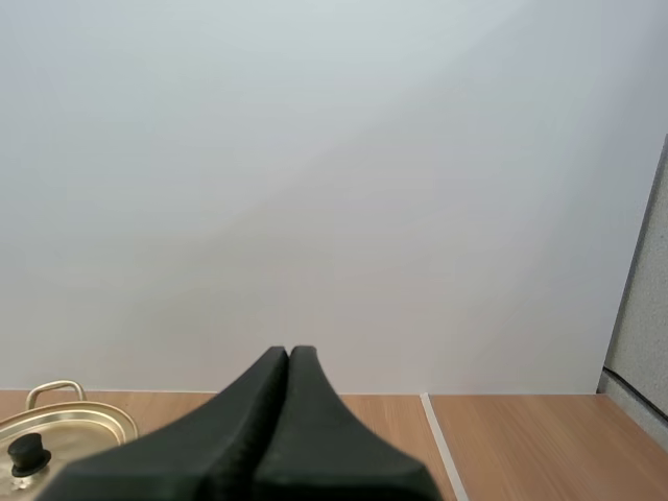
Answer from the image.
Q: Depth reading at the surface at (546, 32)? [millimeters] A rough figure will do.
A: 432 mm.
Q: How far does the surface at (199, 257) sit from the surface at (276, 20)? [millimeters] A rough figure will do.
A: 282 mm.
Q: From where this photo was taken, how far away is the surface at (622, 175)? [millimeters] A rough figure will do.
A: 487 mm.
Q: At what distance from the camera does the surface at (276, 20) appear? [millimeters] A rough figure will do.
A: 417 mm.
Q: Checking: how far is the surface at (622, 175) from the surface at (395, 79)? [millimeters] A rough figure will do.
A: 302 mm.
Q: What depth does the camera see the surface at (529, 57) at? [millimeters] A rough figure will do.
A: 440 mm.
